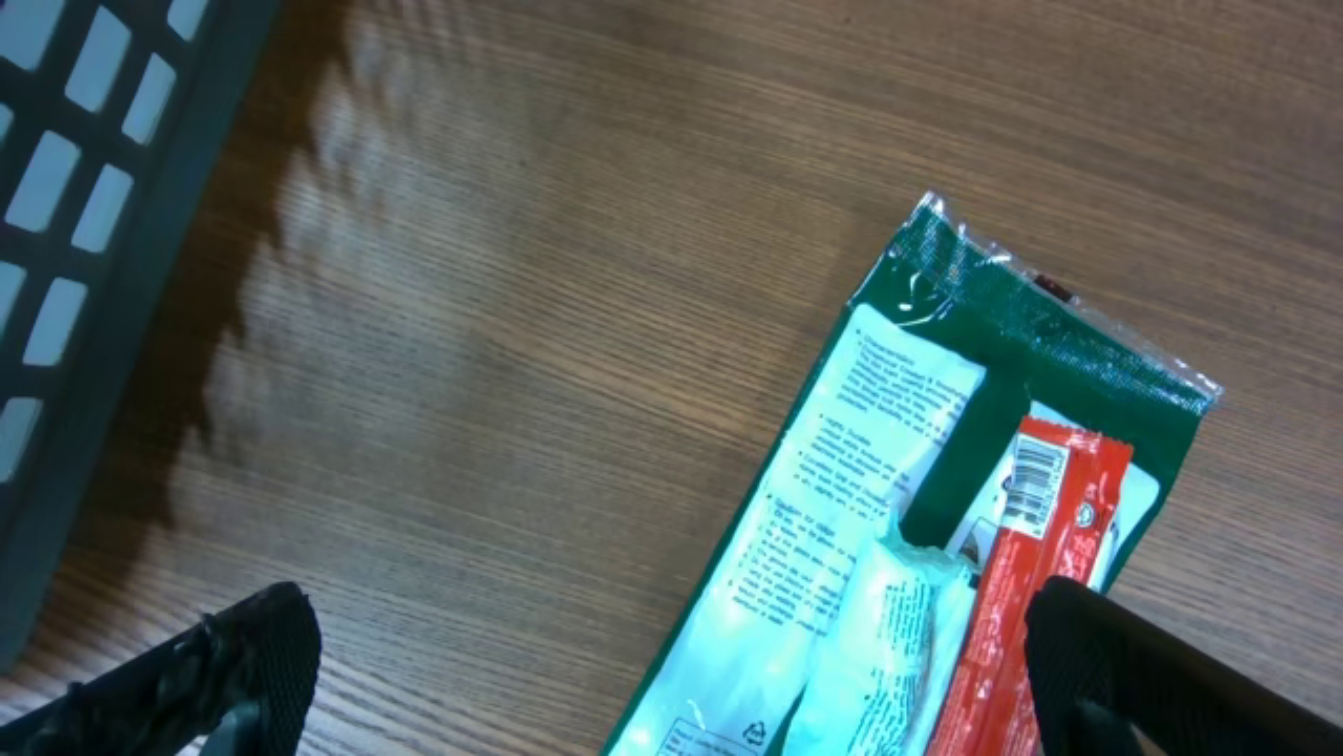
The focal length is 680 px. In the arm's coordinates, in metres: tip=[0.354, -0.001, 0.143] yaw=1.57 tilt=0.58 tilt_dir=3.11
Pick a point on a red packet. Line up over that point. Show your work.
Red packet: at (1071, 465)
Going straight down, the gripper lands at: (660, 523)
Offset right in the image ≈ 0.132 m
Offset up in the image ≈ 0.022 m
Image right, in the arm's axes = (cos(yaw), sin(yaw)) = (cos(1.57), sin(1.57)) = (0.001, 1.000)
Image up, in the arm's axes = (-sin(yaw), cos(yaw)) = (-1.000, 0.001)
Move = offset right * image right + offset up * image up = 0.132 * (0.001, 1.000) + 0.022 * (-1.000, 0.001) = (-0.022, 0.132) m
New position = tip + move = (0.354, -0.001) + (-0.022, 0.132) = (0.332, 0.131) m
Length of the move = sqrt((-0.022)^2 + 0.132^2) = 0.134 m
Lined up already (within 0.02 m)? 0.134 >= 0.02, so no
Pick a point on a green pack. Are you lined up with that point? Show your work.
Green pack: at (968, 347)
Going straight down, the gripper lands at: (660, 523)
Offset right in the image ≈ 0.113 m
Offset up in the image ≈ 0.065 m
Image right, in the arm's axes = (cos(yaw), sin(yaw)) = (cos(1.57), sin(1.57)) = (0.001, 1.000)
Image up, in the arm's axes = (-sin(yaw), cos(yaw)) = (-1.000, 0.001)
Move = offset right * image right + offset up * image up = 0.113 * (0.001, 1.000) + 0.065 * (-1.000, 0.001) = (-0.065, 0.113) m
New position = tip + move = (0.354, -0.001) + (-0.065, 0.113) = (0.289, 0.112) m
Length of the move = sqrt((-0.065)^2 + 0.113^2) = 0.130 m
Lined up (within 0.02 m)? 0.130 >= 0.02, so no
